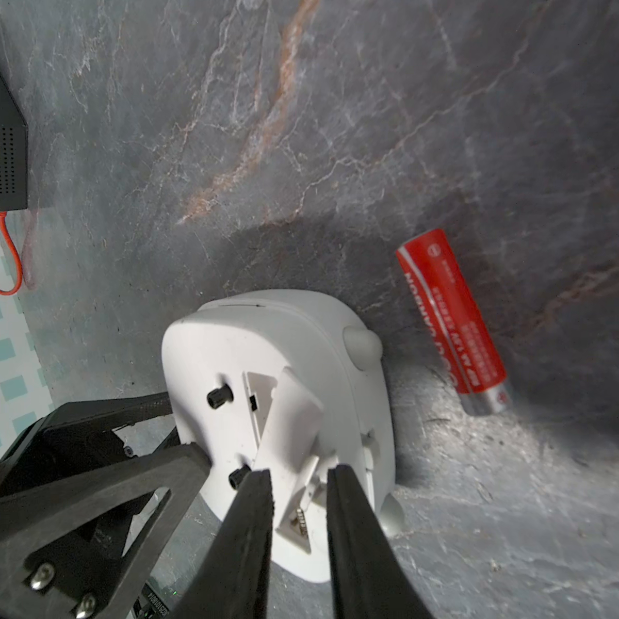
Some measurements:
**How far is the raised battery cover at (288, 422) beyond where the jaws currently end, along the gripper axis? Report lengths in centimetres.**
The raised battery cover at (288, 422) is 1.6 cm ahead.

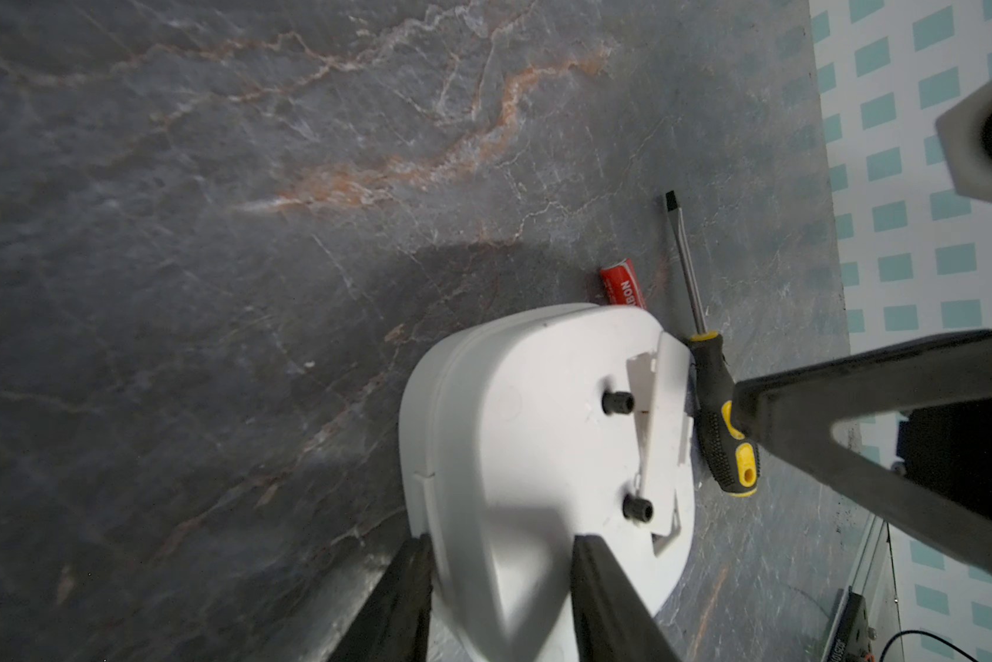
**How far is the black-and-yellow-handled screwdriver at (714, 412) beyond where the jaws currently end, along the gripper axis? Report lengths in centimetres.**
The black-and-yellow-handled screwdriver at (714, 412) is 10.6 cm ahead.

